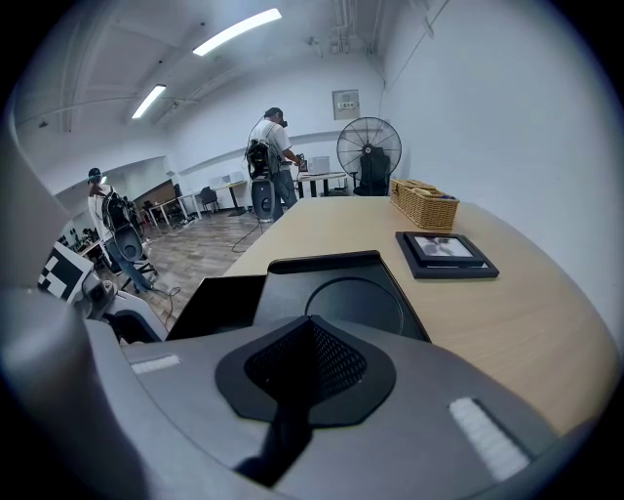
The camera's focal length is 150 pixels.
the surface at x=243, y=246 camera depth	198.2 centimeters
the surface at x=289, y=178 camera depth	151.0 centimeters
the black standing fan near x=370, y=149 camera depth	154.0 centimeters
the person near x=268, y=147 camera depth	125.5 centimeters
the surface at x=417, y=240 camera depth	28.1 centimeters
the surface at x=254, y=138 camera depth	126.3 centimeters
